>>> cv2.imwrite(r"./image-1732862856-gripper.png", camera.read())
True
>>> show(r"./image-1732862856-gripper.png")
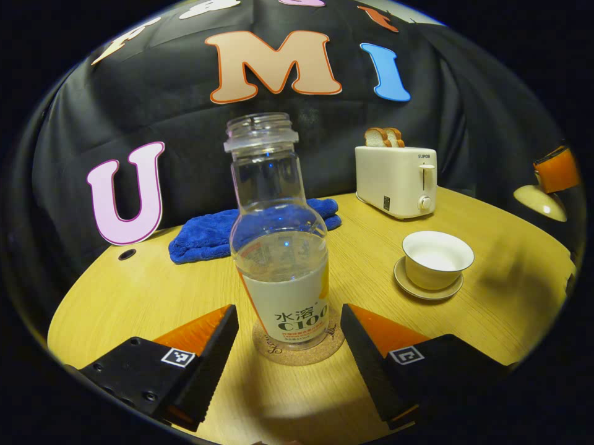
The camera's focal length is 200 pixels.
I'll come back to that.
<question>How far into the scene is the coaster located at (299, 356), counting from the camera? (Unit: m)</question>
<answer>0.120 m.</answer>
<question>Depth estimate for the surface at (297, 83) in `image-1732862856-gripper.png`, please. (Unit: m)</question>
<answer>The surface at (297, 83) in `image-1732862856-gripper.png` sits about 0.380 m away.</answer>
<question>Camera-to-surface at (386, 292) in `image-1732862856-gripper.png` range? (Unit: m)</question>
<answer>I'd estimate 0.190 m.</answer>
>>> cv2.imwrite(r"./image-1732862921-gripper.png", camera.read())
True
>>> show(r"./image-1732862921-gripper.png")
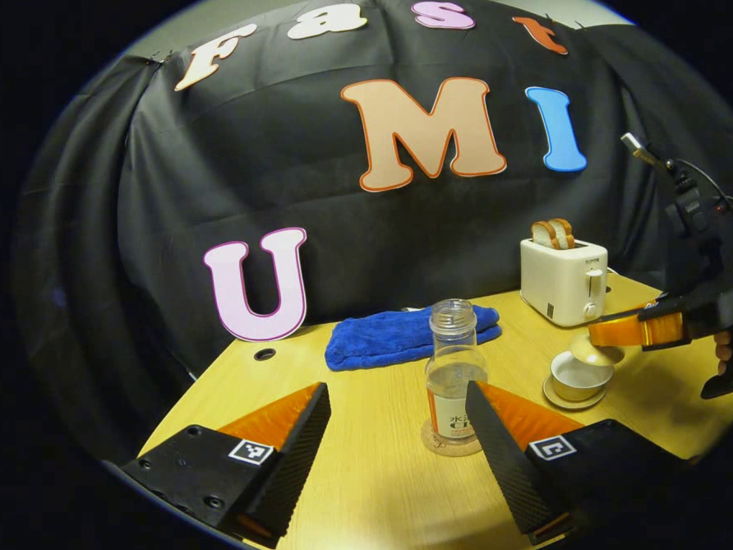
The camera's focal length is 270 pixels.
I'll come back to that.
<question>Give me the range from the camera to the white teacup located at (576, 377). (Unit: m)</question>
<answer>0.218 m from the camera.</answer>
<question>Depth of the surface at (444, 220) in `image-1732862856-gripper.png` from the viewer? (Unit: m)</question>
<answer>The surface at (444, 220) in `image-1732862856-gripper.png` sits about 0.342 m away.</answer>
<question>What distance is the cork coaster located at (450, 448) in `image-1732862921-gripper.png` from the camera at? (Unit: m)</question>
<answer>Looks like 0.203 m.</answer>
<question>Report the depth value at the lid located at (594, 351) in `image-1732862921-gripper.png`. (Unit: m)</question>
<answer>Depth: 0.206 m.</answer>
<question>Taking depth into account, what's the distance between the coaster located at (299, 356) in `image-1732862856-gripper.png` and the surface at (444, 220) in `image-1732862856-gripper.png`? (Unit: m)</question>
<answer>Best guess: 0.407 m.</answer>
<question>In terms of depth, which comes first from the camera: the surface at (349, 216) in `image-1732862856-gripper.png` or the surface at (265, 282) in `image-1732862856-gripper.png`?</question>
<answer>The surface at (265, 282) in `image-1732862856-gripper.png` sits closer.</answer>
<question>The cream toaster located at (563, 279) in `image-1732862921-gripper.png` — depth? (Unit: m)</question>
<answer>0.355 m or so.</answer>
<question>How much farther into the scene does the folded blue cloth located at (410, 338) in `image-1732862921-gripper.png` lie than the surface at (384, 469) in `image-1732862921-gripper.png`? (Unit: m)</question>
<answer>0.243 m farther.</answer>
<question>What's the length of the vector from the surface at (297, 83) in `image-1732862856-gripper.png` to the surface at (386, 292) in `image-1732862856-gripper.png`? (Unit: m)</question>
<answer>Roughly 0.526 m.</answer>
